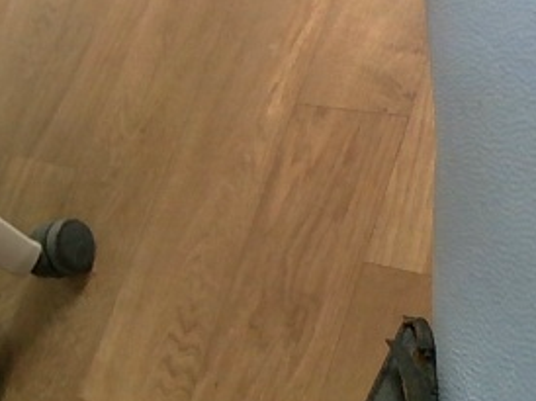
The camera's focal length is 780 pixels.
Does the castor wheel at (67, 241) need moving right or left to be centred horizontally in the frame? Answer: right
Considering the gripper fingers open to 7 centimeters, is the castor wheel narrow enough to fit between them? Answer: yes
